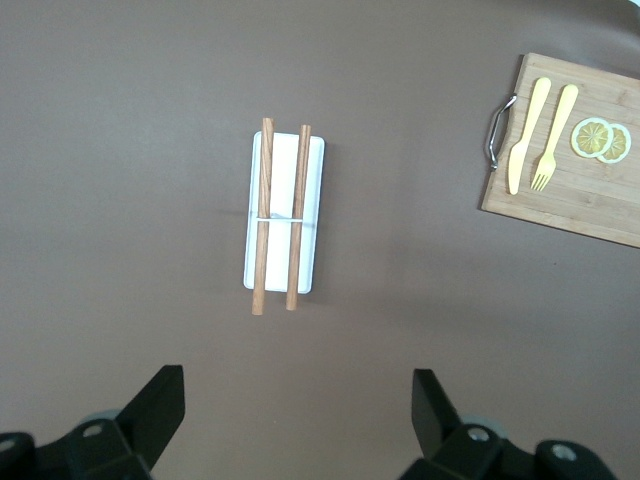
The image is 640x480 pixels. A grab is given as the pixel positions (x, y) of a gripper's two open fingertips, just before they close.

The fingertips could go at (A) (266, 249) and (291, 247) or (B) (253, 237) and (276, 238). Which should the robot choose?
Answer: B

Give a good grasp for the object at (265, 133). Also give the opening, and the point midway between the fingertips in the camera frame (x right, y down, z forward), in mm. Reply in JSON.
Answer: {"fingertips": [[252, 192], [305, 216]], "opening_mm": 74, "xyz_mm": [-56, -51, 496]}

